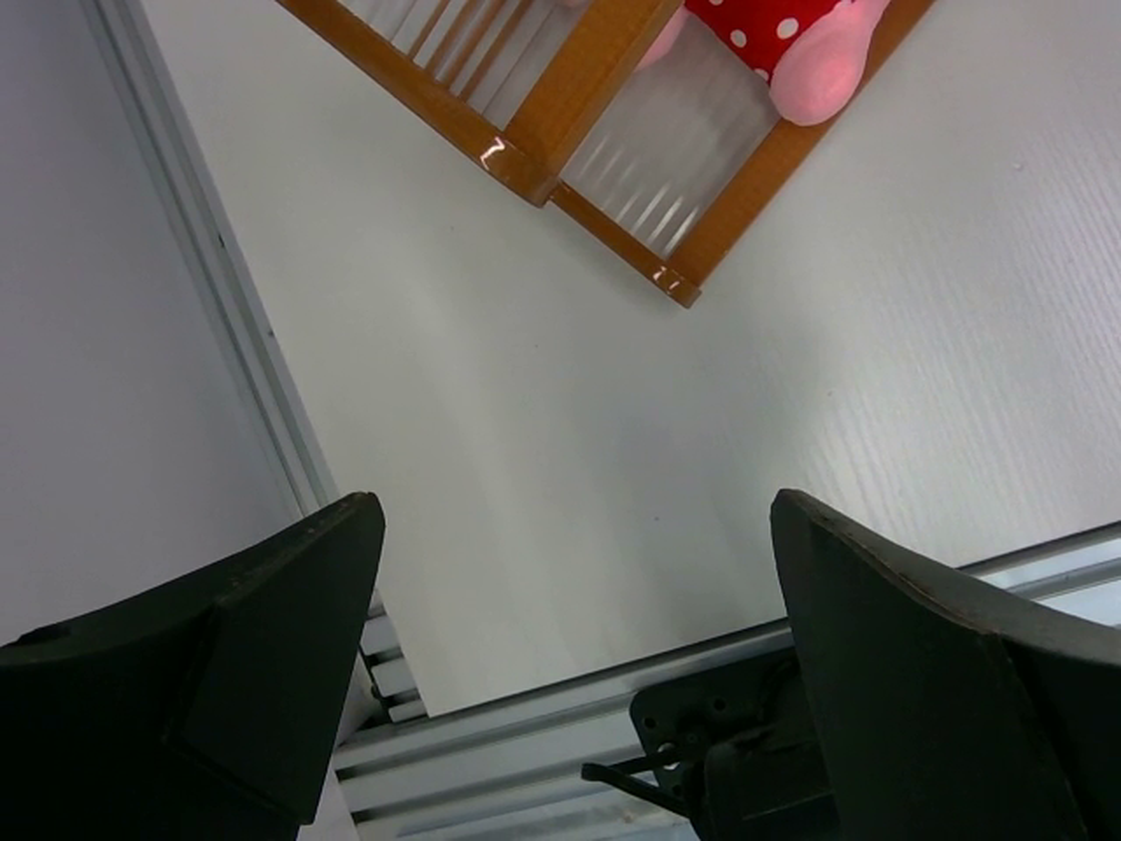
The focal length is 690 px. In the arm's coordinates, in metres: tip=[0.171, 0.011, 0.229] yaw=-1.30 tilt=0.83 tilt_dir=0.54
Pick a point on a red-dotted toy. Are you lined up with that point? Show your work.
Red-dotted toy: at (769, 35)
Going straight down, the gripper lands at: (696, 426)
Error right in the picture ≈ 0.035 m
Error up in the picture ≈ 0.161 m
Picture right, in the arm's axes = (cos(yaw), sin(yaw)) = (cos(-1.30), sin(-1.30)) = (0.267, -0.964)
Picture up, in the arm's axes = (-sin(yaw), cos(yaw)) = (0.964, 0.267)
Move = error right × picture right + error up × picture up = 0.035 × (0.267, -0.964) + 0.161 × (0.964, 0.267) = (0.165, 0.009) m
New position = tip + move = (0.171, 0.011) + (0.165, 0.009) = (0.336, 0.020) m
Distance to move = √(0.165² + 0.009²) = 0.165 m
Lined up (within 0.02 m)? 0.165 ≥ 0.02, so no
